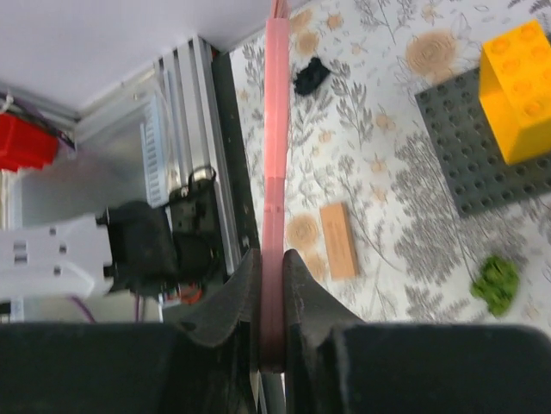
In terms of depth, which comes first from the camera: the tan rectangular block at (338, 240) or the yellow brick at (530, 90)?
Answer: the yellow brick
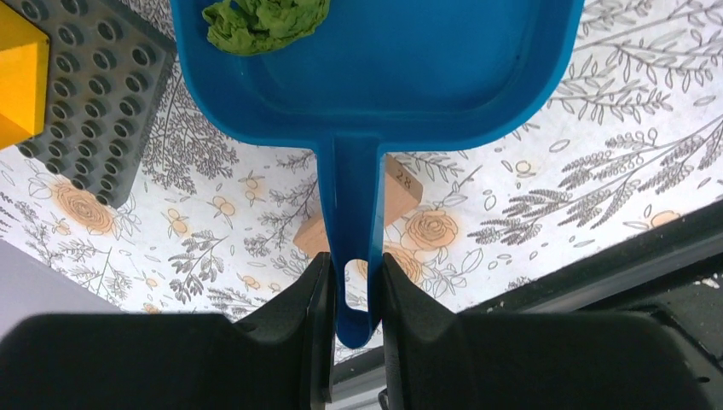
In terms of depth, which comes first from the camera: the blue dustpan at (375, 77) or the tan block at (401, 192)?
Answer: the blue dustpan
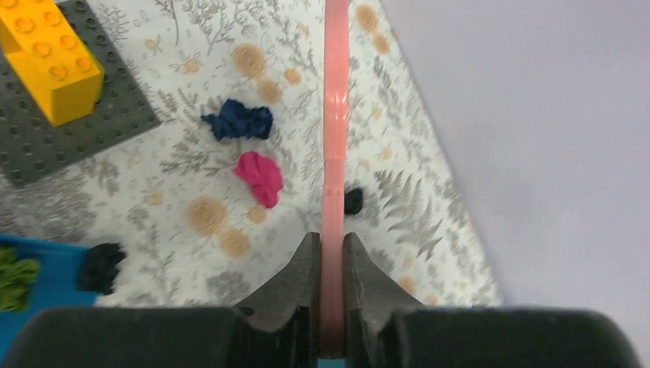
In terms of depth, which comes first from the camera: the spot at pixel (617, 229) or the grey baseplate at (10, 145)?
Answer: the grey baseplate at (10, 145)
